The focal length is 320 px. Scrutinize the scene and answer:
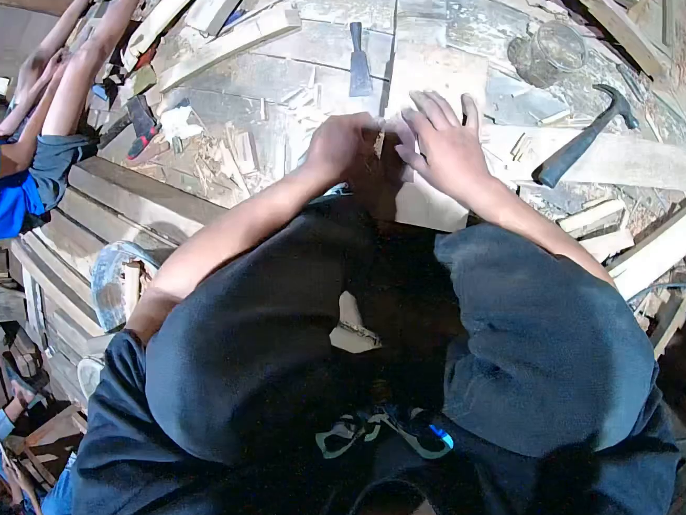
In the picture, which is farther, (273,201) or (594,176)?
(594,176)

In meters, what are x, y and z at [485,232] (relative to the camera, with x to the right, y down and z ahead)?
(0.165, -0.029, 0.345)

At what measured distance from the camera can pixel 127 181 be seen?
0.664 meters

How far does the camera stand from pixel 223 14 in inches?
23.18

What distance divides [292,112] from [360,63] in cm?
17.4

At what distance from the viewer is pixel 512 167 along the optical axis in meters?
0.534

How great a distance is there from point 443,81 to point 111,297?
70.6 cm

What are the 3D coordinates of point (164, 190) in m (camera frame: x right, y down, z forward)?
(-0.440, -0.167, 0.693)

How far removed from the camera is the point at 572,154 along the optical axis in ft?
1.549

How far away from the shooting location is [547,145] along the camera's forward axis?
50.7 cm

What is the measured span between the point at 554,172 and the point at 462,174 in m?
0.274

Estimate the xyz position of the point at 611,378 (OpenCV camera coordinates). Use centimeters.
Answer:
(15.1, 6.7, 12.3)

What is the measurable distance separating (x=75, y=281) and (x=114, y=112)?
1.789 ft

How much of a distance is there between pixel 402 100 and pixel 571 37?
493mm

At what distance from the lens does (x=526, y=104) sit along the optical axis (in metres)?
0.510

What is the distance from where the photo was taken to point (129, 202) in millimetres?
622

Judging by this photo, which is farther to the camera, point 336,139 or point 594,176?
point 594,176

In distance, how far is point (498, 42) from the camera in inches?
19.45

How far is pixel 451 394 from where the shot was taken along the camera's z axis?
0.243 m

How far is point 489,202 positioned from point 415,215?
0.125 meters
